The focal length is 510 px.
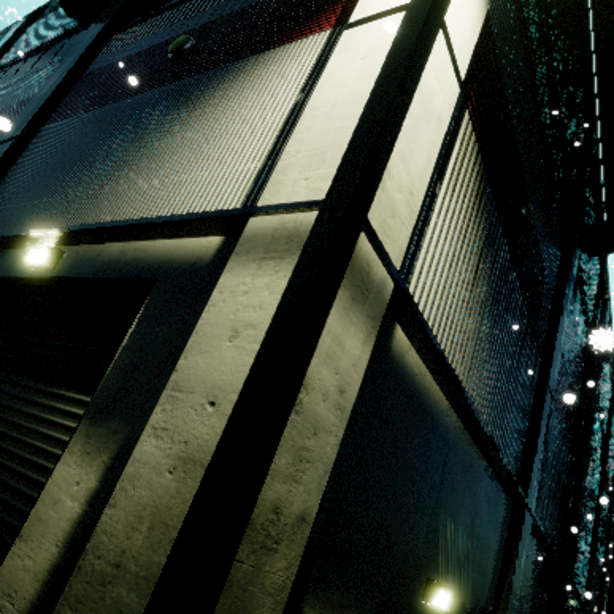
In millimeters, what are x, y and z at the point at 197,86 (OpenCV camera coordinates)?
(-1501, -2982, 7051)

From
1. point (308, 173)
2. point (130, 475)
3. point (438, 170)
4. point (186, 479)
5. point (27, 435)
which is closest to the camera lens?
point (186, 479)

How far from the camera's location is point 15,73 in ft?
48.3

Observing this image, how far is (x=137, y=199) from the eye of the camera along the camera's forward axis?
6.03 m

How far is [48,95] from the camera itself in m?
9.97

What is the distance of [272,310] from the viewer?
139 inches

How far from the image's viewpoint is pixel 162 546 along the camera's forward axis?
285cm

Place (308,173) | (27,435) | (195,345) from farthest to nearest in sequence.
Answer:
(27,435) > (308,173) > (195,345)

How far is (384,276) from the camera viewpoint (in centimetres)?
425

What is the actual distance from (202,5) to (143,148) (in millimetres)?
3804

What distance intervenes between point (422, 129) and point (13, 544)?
16.0ft

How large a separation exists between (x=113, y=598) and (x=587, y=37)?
14033mm

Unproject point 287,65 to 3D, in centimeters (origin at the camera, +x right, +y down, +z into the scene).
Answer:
(-23, -277, 604)

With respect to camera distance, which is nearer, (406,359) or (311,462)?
(311,462)

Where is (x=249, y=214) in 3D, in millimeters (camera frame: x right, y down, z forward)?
(-480, -752, 4264)

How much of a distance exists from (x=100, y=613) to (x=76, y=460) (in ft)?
4.68

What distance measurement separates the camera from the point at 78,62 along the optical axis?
10.4 meters

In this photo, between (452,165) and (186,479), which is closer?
(186,479)

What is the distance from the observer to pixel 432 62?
4847mm

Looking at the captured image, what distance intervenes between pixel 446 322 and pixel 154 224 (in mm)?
3485

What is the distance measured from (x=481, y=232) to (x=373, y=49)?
3.10 m

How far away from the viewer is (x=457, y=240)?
626 cm

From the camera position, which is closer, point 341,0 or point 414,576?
point 414,576
